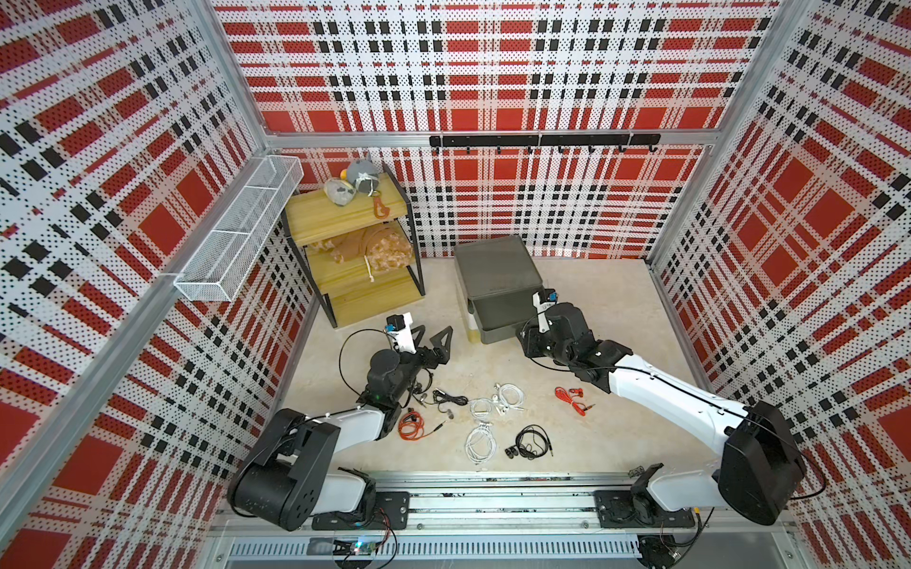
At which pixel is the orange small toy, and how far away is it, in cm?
(380, 211), 87.4 cm
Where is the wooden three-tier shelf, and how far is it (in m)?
(359, 258), 0.955 m
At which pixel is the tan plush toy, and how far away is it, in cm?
(382, 248), 89.8 cm
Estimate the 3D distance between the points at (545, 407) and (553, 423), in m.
0.05
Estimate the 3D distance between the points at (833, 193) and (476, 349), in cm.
83.5
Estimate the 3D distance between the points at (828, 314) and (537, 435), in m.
0.63
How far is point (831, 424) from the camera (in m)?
0.66
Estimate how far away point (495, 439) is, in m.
0.84
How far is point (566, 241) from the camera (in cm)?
125.4
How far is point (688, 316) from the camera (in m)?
1.09
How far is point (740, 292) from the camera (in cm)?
88.1
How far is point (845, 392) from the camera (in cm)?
63.4
